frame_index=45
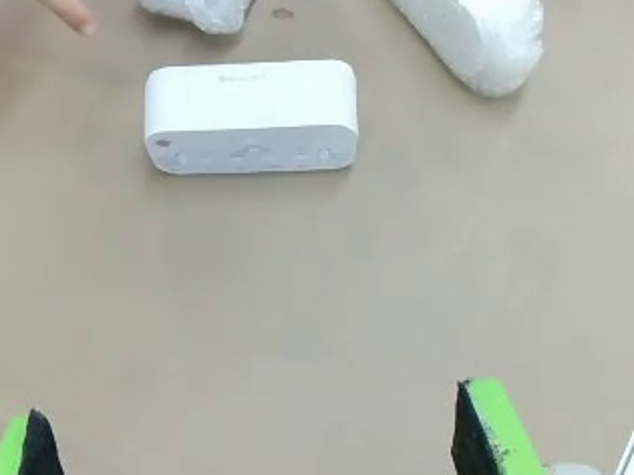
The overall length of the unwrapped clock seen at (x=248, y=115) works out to 0.129 m.
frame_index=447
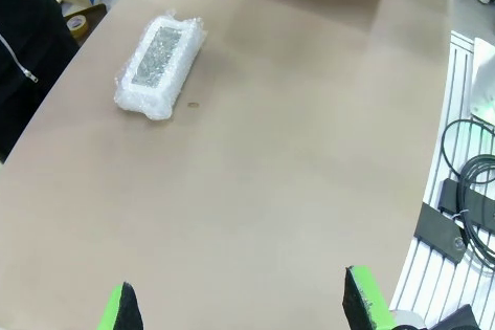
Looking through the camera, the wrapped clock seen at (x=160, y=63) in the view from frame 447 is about 0.517 m away.
